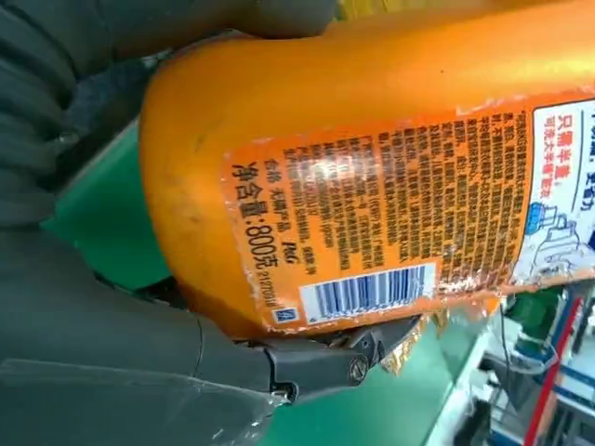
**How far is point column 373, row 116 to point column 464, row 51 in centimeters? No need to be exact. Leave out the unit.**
2

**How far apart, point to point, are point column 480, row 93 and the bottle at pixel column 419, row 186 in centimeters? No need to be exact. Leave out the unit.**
2

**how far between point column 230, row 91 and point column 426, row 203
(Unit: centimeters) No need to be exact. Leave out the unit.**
5

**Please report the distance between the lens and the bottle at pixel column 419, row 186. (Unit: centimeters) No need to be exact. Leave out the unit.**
9

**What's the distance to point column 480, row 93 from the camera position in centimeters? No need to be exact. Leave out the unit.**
8

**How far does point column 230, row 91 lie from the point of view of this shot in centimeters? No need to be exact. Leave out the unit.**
8

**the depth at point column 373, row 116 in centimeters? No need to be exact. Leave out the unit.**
8

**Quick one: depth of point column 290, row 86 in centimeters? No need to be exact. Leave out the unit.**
8

